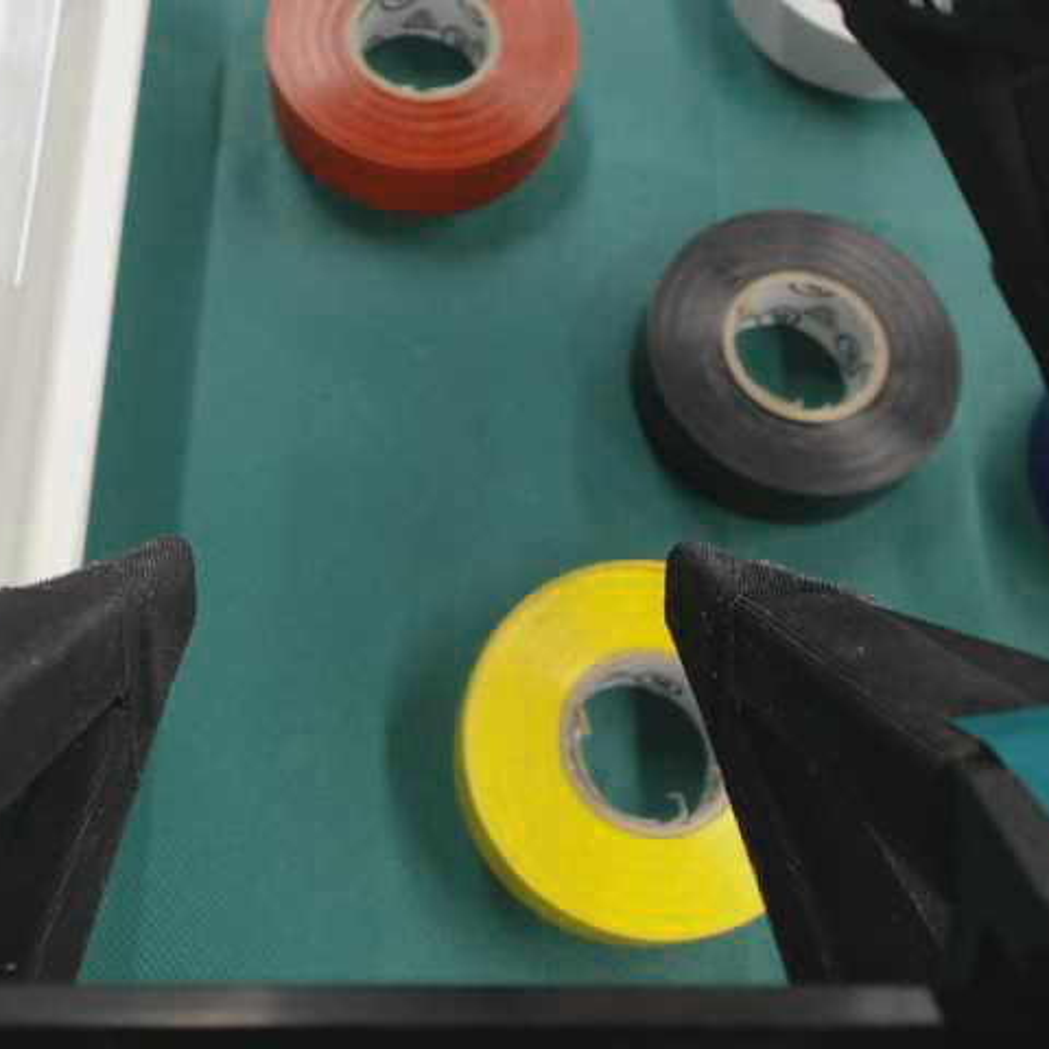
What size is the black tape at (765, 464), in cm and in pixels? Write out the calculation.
Actual span ~ 6.9 cm
Edge pixels: (653, 297), (941, 441)
Apparent span = sqrt((941 - 653)**2 + (441 - 297)**2) = 322 px
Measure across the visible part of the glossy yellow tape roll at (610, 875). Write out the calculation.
Actual span ~ 6.9 cm
Edge pixels: (536, 592), (638, 944)
Apparent span = sqrt((638 - 536)**2 + (944 - 592)**2) = 366 px
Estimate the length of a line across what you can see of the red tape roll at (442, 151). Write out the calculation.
Actual span ~ 6.7 cm
Edge pixels: (276, 107), (567, 107)
Apparent span = 567 - 276 = 291 px
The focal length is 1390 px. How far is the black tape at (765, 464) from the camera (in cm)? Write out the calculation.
Distance = focal length * actual span / apparent span = 1390 * 6.9 / 322 = 29.8 cm
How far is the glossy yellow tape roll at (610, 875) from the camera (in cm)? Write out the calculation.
Distance = focal length * actual span / apparent span = 1390 * 6.9 / 366 = 26.2 cm
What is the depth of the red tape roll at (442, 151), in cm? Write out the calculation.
Distance = focal length * actual span / apparent span = 1390 * 6.7 / 291 = 32.0 cm
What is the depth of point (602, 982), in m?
0.27
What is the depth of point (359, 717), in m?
0.28
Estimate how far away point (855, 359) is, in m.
0.31
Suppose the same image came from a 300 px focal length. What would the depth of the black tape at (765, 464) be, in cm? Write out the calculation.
Distance = focal length * actual span / apparent span = 300 * 6.9 / 322 = 6.4 cm
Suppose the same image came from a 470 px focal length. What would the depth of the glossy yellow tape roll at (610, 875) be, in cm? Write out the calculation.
Distance = focal length * actual span / apparent span = 470 * 6.9 / 366 = 8.9 cm
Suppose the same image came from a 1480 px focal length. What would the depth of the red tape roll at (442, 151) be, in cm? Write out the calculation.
Distance = focal length * actual span / apparent span = 1480 * 6.7 / 291 = 34.1 cm
